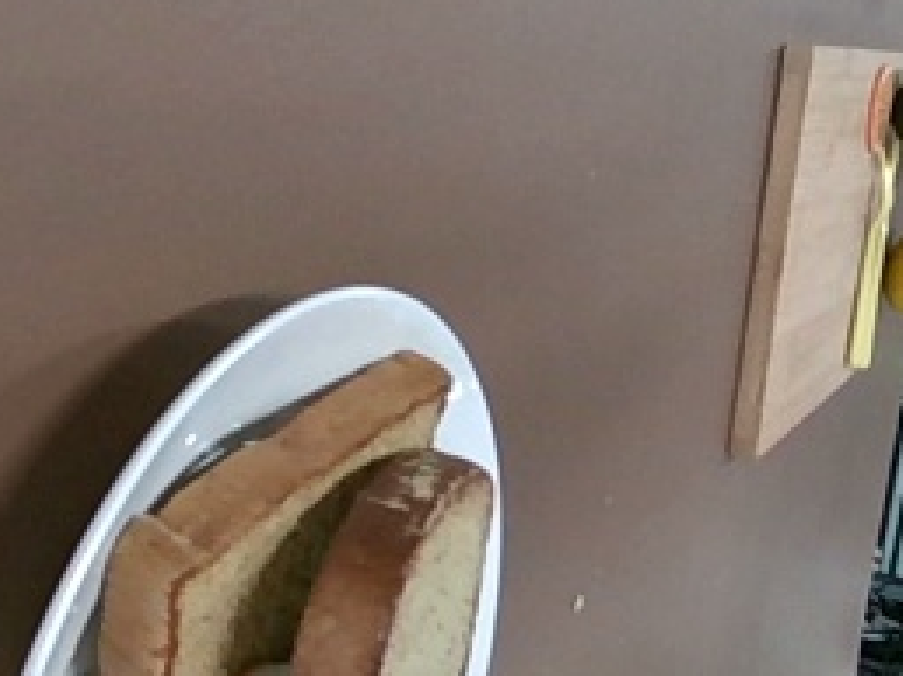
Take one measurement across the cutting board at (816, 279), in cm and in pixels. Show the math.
True size ~ 23.8 cm
Edges: (797, 426), (847, 51)
Apparent size = sqrt((847 - 797)**2 + (426 - 51)**2) = 378 px
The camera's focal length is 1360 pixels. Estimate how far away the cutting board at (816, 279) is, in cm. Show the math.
Depth = focal length * true size / apparent size = 1360 * 23.8 / 378 = 85.6 cm
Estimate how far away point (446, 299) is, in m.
0.429
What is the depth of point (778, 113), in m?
0.742
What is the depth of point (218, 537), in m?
0.271
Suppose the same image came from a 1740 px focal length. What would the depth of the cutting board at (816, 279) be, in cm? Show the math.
Depth = focal length * true size / apparent size = 1740 * 23.8 / 378 = 109.6 cm
